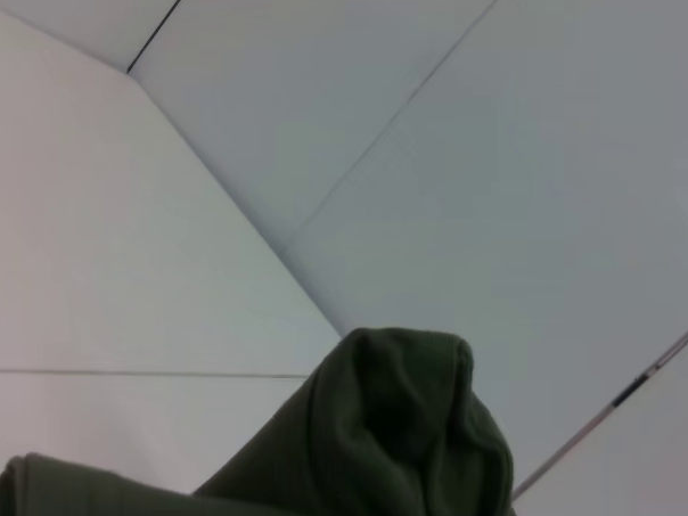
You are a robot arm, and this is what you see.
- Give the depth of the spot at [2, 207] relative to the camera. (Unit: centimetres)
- 49.7 centimeters
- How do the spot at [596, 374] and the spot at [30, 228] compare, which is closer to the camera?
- the spot at [30, 228]
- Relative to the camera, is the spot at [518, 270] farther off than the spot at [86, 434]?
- yes
